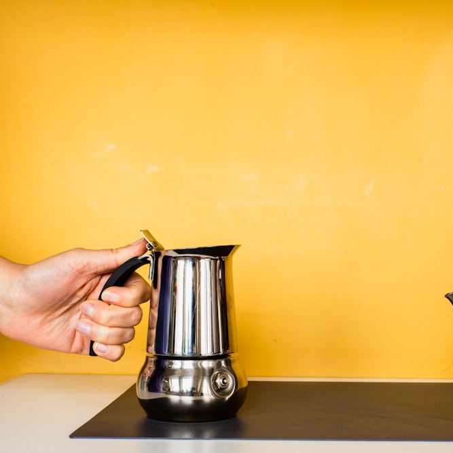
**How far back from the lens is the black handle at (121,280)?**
100.6 cm

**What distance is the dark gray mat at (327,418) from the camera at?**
99.2 cm

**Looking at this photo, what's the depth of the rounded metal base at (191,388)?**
94.5 cm

